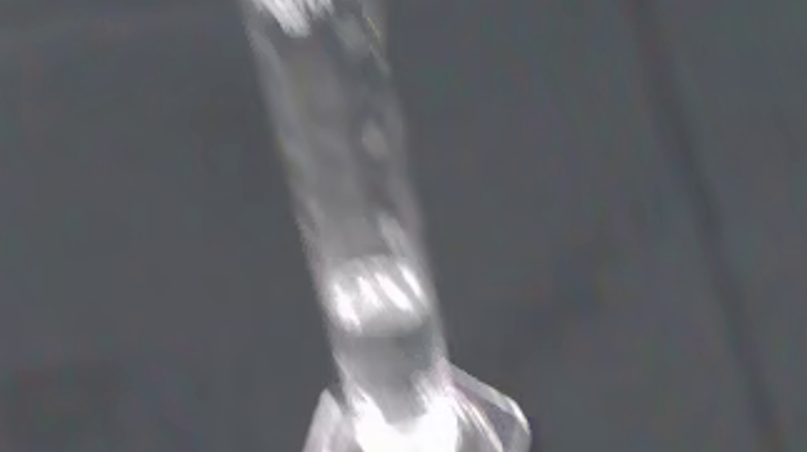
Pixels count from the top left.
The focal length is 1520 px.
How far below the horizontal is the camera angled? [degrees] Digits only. 43
